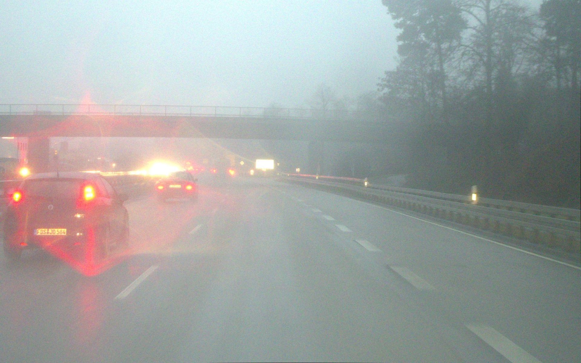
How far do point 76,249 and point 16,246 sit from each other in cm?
87

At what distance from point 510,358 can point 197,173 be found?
1417 inches

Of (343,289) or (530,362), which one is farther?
(343,289)

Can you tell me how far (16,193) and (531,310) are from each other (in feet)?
25.5

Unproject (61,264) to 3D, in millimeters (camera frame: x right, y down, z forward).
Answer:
(-3345, 1266, 15257)

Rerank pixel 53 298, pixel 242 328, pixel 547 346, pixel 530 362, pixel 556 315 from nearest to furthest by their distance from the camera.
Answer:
pixel 530 362
pixel 547 346
pixel 242 328
pixel 556 315
pixel 53 298

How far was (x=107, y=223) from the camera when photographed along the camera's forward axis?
15.4 meters

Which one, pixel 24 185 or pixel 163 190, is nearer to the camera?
pixel 24 185

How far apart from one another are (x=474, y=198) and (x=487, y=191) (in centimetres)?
45

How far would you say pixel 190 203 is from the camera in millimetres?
43956

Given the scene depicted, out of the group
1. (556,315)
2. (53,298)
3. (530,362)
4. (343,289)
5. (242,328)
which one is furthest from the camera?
(53,298)

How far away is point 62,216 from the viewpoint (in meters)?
15.3

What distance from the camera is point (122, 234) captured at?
15510 millimetres

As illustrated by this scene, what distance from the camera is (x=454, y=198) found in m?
30.3

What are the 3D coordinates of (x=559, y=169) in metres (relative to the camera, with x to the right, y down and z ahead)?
(11.18, -0.34, 42.72)

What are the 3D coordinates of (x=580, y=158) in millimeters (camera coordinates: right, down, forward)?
(11592, -765, 41149)

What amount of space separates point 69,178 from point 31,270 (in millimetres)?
1435

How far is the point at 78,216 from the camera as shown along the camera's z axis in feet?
50.4

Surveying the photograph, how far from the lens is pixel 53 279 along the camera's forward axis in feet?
49.9

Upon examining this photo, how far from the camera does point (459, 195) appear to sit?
99.2 feet

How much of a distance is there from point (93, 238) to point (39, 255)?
825mm

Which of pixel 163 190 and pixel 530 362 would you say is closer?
pixel 530 362

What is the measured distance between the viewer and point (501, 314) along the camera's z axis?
449 inches
